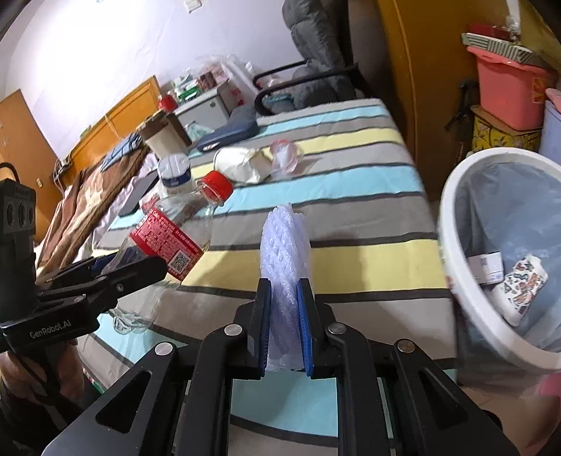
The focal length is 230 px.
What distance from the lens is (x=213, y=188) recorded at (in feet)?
0.591

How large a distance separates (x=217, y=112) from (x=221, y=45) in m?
0.578

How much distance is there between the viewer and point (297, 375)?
0.127m

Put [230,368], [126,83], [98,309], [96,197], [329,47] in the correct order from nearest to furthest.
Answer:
[230,368] < [98,309] < [329,47] < [96,197] < [126,83]

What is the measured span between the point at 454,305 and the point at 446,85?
67.2 centimetres

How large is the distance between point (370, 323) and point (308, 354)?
0.084m

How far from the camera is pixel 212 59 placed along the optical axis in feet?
2.964

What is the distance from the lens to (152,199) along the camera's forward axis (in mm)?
327

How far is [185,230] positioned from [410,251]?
174 millimetres

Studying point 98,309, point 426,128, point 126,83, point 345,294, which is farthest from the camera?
point 126,83

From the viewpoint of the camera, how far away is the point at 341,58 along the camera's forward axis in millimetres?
436

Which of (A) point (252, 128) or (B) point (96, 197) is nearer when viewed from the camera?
(A) point (252, 128)

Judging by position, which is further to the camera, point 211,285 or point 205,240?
point 211,285

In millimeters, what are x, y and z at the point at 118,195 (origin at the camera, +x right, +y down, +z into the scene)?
(-689, -141, 769)

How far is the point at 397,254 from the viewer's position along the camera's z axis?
0.526 ft

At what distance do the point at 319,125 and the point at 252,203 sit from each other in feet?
0.656

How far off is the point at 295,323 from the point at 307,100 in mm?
563

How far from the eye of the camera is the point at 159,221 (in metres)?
0.146

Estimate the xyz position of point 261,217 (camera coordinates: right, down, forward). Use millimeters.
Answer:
(-21, -11, 247)

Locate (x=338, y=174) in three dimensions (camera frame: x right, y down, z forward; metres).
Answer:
(0.067, -0.062, 0.251)

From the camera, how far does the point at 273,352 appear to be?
0.105 metres

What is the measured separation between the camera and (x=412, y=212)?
0.590 feet

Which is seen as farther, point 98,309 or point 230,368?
point 98,309
